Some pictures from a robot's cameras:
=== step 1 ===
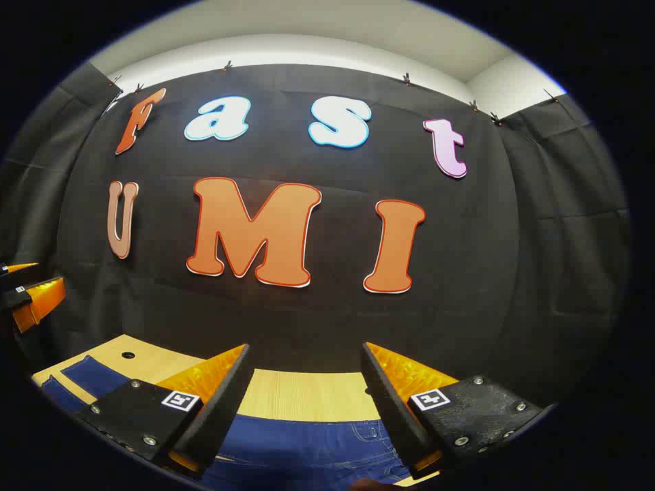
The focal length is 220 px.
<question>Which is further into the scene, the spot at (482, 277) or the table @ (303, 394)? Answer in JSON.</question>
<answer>{"value": "spot at (482, 277)"}</answer>
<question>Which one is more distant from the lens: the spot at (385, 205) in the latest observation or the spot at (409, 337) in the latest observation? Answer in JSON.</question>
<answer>{"value": "spot at (409, 337) in the latest observation"}</answer>
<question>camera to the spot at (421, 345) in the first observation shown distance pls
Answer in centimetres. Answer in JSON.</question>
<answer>{"value_cm": 65.8}</answer>
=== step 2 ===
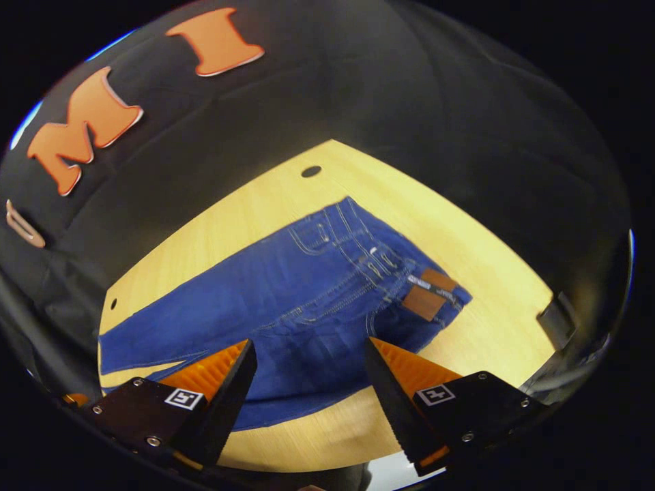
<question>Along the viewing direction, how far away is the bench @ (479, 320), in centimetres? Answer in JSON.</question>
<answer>{"value_cm": 21.7}</answer>
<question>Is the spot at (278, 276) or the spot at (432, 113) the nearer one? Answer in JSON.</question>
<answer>{"value": "spot at (278, 276)"}</answer>
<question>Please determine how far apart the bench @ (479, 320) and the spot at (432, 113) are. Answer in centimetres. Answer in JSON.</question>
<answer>{"value_cm": 68.7}</answer>
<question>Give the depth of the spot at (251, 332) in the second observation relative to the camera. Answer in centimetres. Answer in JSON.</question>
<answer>{"value_cm": 28.3}</answer>
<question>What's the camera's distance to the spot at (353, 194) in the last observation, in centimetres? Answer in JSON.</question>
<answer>{"value_cm": 44.1}</answer>
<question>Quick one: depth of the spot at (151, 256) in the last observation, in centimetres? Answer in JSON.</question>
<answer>{"value_cm": 55.7}</answer>
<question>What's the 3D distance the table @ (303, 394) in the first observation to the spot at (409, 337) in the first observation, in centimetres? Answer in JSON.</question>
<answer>{"value_cm": 40.1}</answer>
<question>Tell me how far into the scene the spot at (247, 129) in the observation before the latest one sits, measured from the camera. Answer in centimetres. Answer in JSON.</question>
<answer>{"value_cm": 51.7}</answer>
